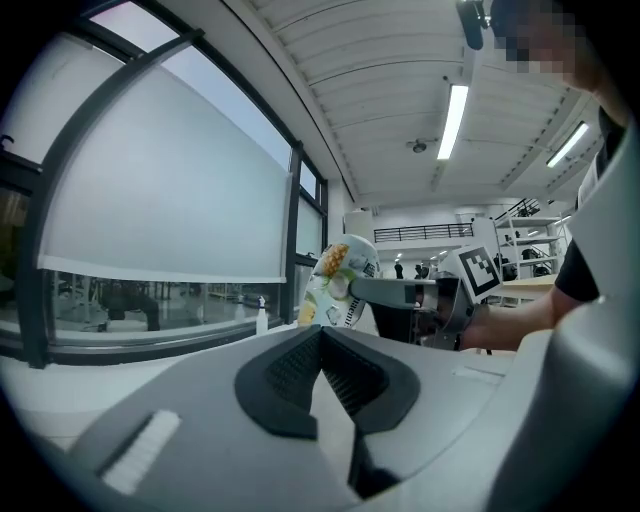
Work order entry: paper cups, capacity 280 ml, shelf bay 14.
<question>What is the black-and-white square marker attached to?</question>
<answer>The marker is on the gripper device by the person's arm.</answer>
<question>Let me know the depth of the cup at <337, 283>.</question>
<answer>Approx. 7.3 in</answer>
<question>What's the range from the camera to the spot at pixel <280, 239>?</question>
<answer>Approx. 57.4 in</answer>
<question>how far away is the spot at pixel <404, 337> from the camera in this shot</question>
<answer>Approx. 6.2 in</answer>
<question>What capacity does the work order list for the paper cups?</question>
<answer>The work order lists a capacity of 280 ml.</answer>
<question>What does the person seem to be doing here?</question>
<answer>Holding a printed container with a gripper</answer>
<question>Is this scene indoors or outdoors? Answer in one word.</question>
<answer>Indoors</answer>
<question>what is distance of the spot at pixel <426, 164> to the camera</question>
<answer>Approx. 87.3 in</answer>
